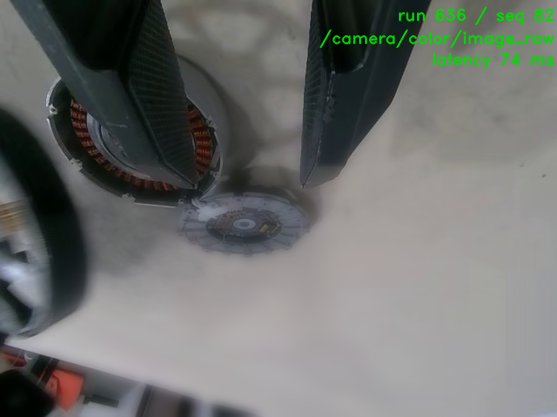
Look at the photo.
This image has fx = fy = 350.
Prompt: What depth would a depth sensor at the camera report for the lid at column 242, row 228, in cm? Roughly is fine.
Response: 24cm

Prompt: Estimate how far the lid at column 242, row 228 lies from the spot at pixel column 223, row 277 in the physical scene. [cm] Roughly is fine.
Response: 9cm

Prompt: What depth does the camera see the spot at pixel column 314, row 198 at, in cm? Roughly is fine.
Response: 22cm

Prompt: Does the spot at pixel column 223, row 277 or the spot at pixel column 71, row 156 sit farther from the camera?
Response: the spot at pixel column 223, row 277

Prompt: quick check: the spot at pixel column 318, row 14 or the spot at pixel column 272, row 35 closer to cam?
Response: the spot at pixel column 318, row 14

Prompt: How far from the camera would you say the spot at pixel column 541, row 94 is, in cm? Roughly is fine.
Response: 16cm

